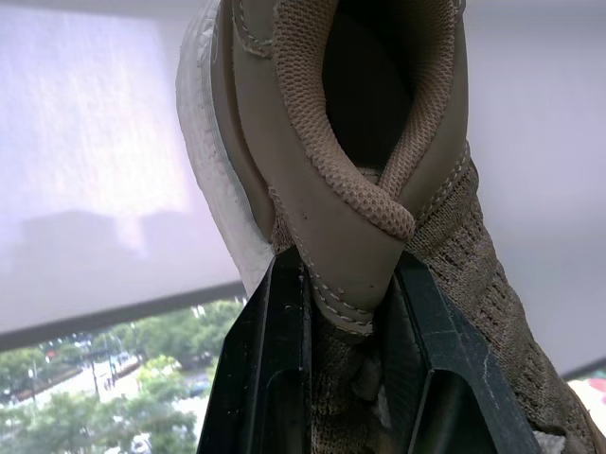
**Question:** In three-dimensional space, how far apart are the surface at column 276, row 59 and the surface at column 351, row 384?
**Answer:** 6.7 cm

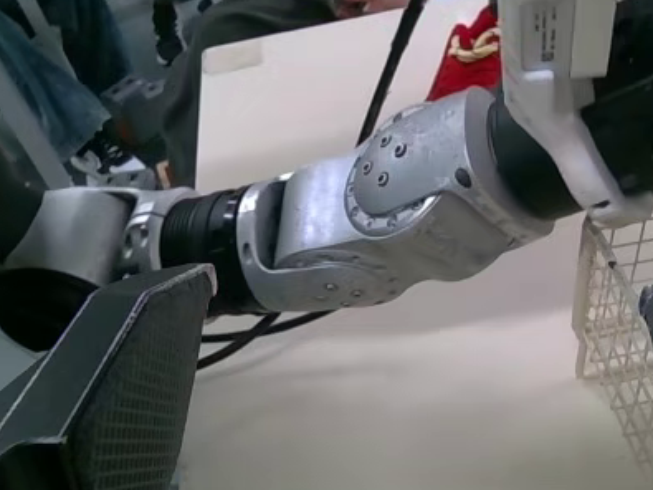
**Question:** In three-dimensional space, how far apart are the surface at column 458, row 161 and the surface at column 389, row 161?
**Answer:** 3.1 cm

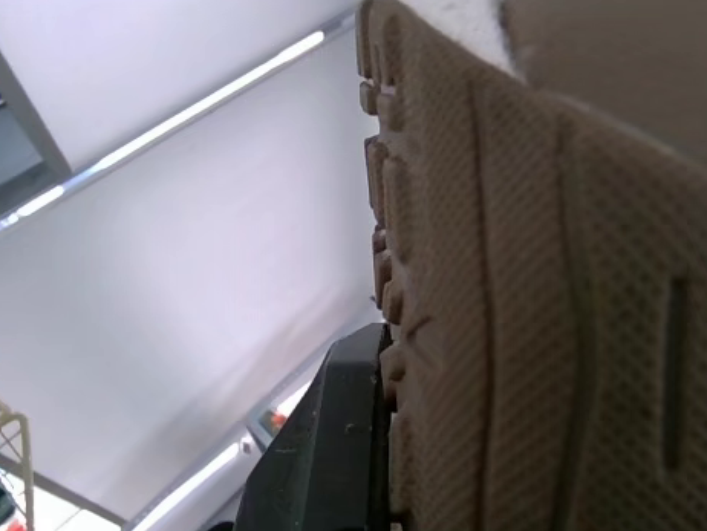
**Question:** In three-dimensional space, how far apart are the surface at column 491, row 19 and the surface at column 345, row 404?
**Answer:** 4.4 cm

